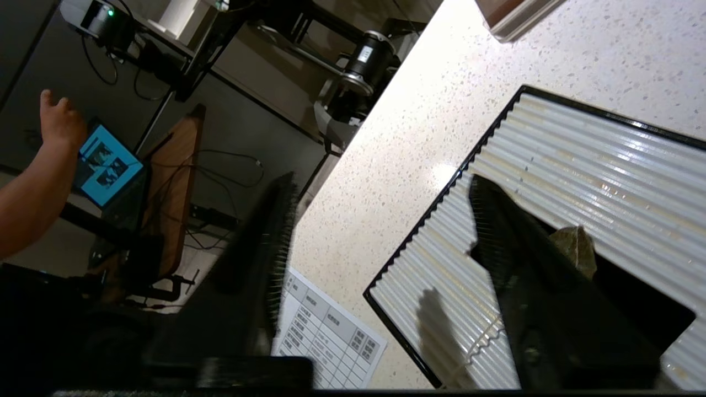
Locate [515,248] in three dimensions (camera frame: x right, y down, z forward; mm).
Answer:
(42, 12, 94)

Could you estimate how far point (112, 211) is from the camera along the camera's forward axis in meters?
1.166

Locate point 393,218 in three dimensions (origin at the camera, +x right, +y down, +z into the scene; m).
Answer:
(0.042, 0.016, 0.387)

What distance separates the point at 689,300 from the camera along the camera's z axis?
0.112 m

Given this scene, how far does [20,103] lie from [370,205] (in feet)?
4.205

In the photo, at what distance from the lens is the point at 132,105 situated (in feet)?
4.148

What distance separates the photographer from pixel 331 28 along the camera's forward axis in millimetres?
1204

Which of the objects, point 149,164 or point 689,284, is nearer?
point 689,284

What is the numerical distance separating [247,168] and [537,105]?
1.664 m

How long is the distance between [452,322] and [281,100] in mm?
1649

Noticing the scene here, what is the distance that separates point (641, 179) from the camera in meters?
0.130

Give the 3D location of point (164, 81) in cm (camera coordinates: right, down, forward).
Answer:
(-57.9, -37.4, 108.6)

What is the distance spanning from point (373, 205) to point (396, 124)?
0.103m

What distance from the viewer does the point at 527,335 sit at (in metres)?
0.085

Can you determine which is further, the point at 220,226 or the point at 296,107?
the point at 296,107

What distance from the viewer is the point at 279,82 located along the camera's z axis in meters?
1.626

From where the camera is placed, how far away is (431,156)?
1.252 feet

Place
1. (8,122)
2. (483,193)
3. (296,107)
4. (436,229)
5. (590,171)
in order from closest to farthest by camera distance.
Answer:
1. (483,193)
2. (590,171)
3. (436,229)
4. (8,122)
5. (296,107)

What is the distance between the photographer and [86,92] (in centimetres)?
117.4

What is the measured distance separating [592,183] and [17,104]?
4.924 ft

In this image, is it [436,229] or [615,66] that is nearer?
[436,229]

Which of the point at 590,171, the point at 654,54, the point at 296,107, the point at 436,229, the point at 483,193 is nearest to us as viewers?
the point at 483,193

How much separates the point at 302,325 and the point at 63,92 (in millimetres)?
1235
